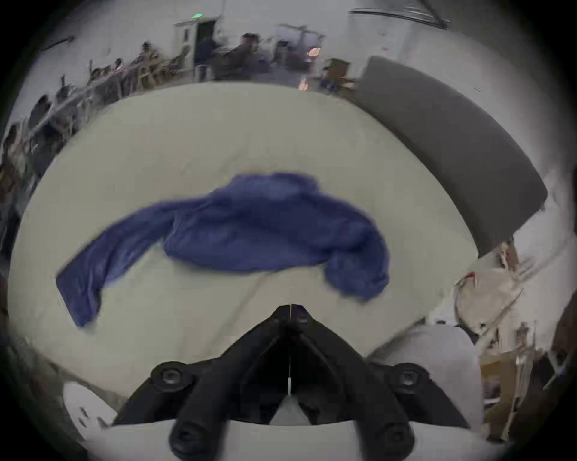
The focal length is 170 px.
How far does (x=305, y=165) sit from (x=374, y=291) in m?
0.307

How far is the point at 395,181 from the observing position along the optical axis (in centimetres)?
45.8

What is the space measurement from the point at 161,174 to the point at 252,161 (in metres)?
0.205

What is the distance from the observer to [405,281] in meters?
0.277

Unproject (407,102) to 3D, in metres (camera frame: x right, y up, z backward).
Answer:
(0.772, 0.841, -0.728)

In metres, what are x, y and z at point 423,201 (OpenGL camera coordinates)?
(0.449, 0.099, -0.452)

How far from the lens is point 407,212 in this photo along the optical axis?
38.7 cm

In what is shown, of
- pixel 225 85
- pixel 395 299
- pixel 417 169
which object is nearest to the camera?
pixel 395 299

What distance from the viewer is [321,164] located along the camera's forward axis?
399 mm

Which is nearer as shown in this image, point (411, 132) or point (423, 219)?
point (423, 219)

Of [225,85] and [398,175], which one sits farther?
[225,85]

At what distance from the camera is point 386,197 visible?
1.289 ft

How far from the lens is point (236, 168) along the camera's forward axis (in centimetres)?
33.0

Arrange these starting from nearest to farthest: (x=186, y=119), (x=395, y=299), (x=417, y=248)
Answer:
1. (x=395, y=299)
2. (x=417, y=248)
3. (x=186, y=119)

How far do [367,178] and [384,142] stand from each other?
41.9 centimetres

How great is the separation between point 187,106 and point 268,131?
1.378ft

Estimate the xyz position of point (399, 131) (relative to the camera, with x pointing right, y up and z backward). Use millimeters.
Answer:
(746, 668, -867)

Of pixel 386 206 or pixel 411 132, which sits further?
pixel 411 132

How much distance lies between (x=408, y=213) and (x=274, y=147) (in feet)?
1.296

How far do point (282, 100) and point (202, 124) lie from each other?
444mm

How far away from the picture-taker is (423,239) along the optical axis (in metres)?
0.352

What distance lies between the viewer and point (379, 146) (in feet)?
1.925

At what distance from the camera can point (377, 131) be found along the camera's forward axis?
71.1 cm
